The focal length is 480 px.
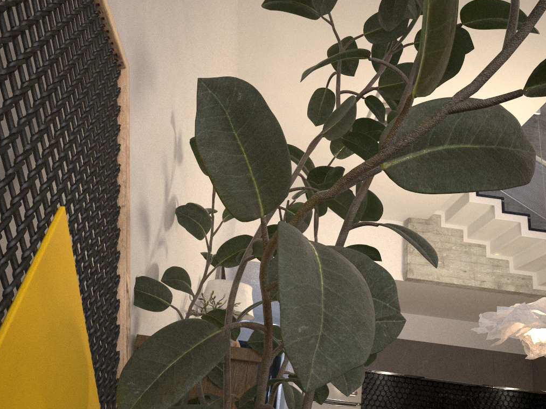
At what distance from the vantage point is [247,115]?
55 cm

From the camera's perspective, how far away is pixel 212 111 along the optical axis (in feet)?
1.73

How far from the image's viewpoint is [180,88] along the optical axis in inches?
71.4

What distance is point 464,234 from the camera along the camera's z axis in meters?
6.20

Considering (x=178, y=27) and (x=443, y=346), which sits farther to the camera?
(x=443, y=346)

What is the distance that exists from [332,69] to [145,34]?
2.74 meters

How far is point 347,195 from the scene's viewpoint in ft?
3.81

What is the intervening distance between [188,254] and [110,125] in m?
1.76

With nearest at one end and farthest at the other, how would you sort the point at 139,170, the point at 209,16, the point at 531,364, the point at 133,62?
the point at 133,62 → the point at 139,170 → the point at 209,16 → the point at 531,364

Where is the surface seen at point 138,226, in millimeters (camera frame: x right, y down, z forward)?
(-410, 68, 1448)

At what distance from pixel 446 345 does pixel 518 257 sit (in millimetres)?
2065

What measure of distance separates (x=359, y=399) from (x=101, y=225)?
21.9 ft

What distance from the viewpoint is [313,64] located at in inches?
150

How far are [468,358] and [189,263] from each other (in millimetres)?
6168

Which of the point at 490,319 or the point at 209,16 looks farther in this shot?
the point at 490,319

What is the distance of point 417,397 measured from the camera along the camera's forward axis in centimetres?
731

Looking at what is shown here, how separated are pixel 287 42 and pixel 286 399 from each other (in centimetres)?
306

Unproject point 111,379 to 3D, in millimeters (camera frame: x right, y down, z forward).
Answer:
(-234, 254, 677)

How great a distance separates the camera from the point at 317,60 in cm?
376

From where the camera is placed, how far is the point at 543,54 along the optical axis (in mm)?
3437

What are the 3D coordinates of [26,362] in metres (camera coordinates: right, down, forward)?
(-0.21, 0.13, 0.39)

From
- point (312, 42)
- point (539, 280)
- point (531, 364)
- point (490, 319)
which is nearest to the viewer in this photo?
point (490, 319)

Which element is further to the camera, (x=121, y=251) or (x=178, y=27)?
(x=178, y=27)
